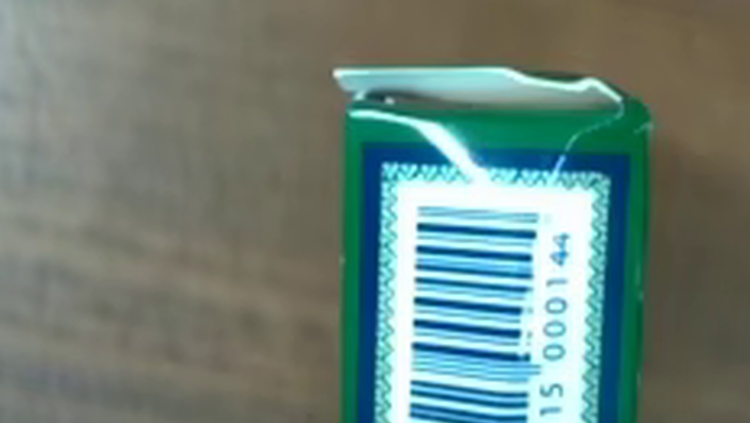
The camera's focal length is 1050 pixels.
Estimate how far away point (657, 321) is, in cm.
12.2
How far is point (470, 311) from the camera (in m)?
0.079
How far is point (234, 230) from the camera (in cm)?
12.3
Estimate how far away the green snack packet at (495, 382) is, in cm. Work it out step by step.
Physical span ≈ 2.3 cm
Edge pixels: (341, 382), (635, 382)
Span in pixels = 635 - 341 = 294 px
Depth = focal length * physical span / span in pixels = 1050 * 2.3 / 294 = 8.2 cm
